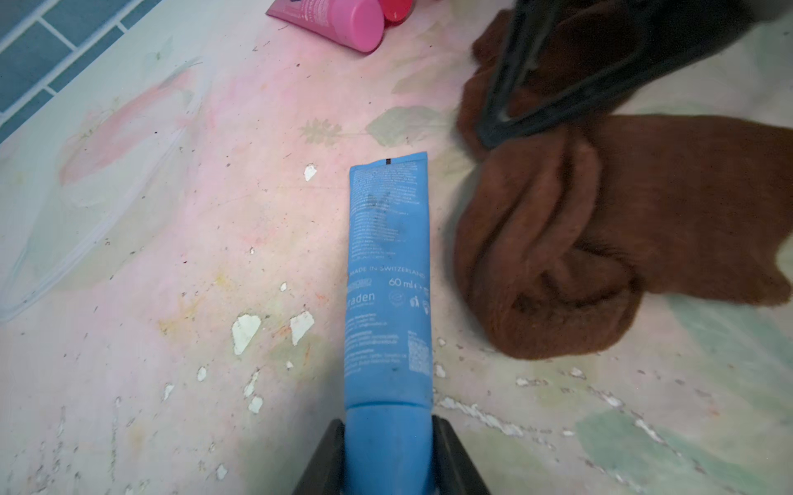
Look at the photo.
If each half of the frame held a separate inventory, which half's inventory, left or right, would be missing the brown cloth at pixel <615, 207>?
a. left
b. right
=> a. left
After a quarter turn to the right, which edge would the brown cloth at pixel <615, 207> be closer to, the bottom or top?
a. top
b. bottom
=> b. bottom
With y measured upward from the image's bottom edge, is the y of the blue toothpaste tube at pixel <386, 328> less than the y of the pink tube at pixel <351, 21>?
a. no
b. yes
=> b. yes
